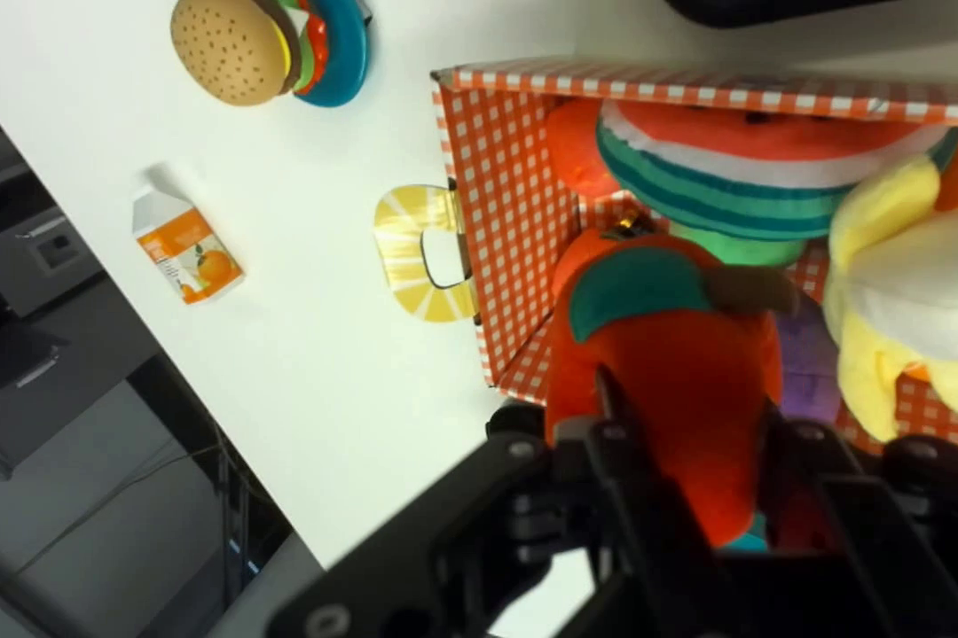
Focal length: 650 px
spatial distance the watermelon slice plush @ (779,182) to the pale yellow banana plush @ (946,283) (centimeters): 7.0
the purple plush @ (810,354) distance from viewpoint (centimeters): 28.2
